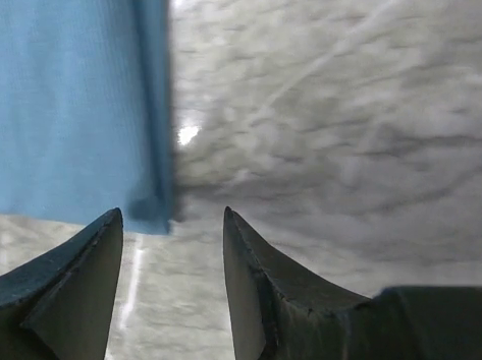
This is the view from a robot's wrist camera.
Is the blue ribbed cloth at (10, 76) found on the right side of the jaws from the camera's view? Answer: no
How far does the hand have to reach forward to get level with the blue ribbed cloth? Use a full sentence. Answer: Measured along the approach axis, the fingertips are short of the blue ribbed cloth by 54mm.
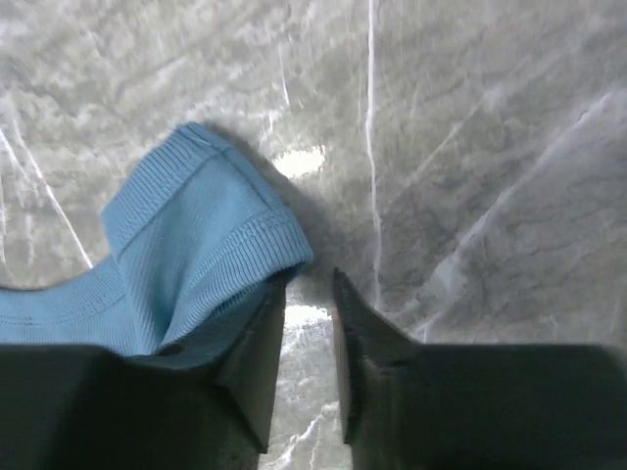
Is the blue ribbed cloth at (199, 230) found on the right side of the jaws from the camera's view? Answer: no
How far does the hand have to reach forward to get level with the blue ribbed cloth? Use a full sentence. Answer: Measured along the approach axis, the fingertips are short of the blue ribbed cloth by 13mm.
